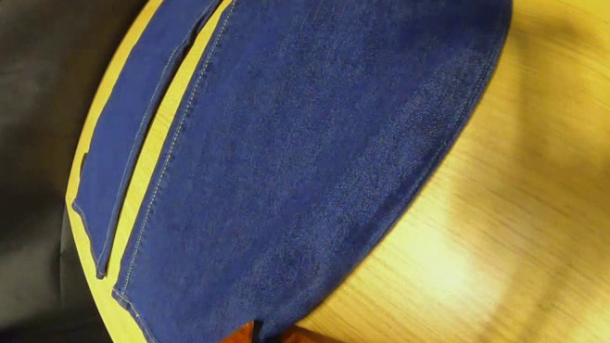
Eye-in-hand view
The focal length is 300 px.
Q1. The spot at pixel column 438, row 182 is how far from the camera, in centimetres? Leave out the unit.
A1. 10.4

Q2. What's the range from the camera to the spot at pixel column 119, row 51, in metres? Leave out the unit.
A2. 0.475

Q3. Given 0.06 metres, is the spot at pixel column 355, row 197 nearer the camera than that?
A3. no

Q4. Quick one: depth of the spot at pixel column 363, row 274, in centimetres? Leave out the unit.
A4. 11.1

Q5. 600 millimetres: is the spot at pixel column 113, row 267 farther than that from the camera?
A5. no

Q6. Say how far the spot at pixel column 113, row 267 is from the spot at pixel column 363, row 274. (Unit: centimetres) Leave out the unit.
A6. 28.0

